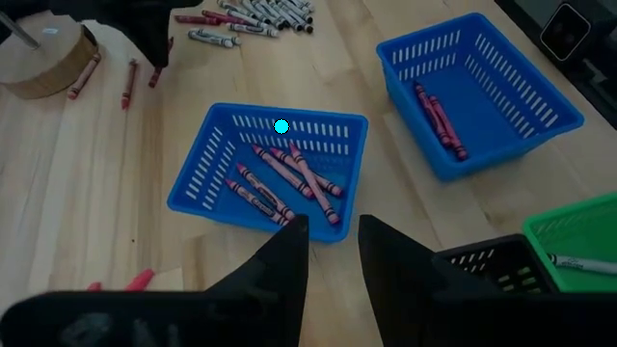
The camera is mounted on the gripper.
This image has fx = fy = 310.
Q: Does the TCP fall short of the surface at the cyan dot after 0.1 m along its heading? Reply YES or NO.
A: YES
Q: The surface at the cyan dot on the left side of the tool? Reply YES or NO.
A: YES
